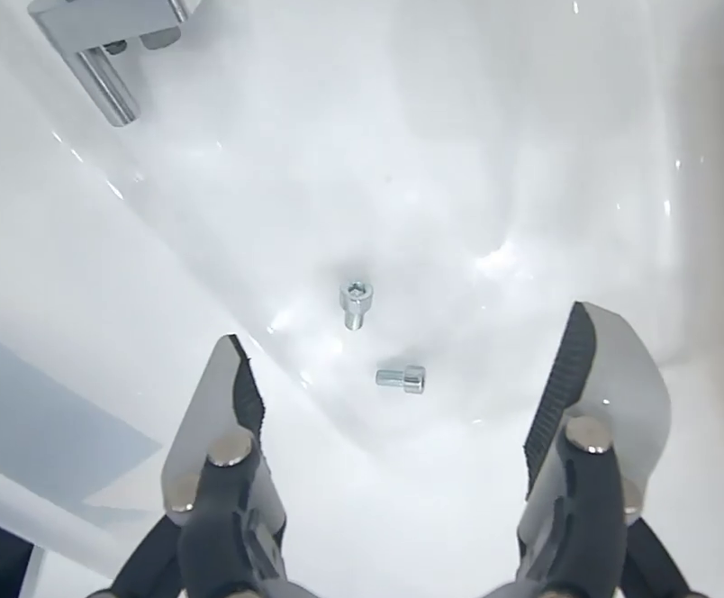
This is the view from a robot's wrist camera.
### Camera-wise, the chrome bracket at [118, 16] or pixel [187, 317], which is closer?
The chrome bracket at [118, 16]

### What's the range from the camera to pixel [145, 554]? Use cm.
Approximately 8.6 cm

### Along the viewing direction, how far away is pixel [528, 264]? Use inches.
Approximately 6.5 in

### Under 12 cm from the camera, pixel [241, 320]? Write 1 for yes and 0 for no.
0

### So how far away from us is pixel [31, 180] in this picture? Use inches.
Approximately 6.5 in

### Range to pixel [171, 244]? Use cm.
Approximately 17.7 cm

